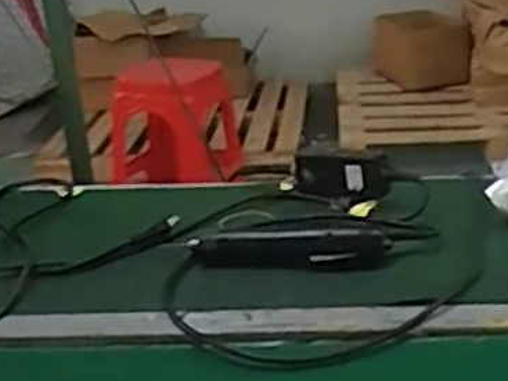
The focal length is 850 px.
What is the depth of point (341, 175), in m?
0.982
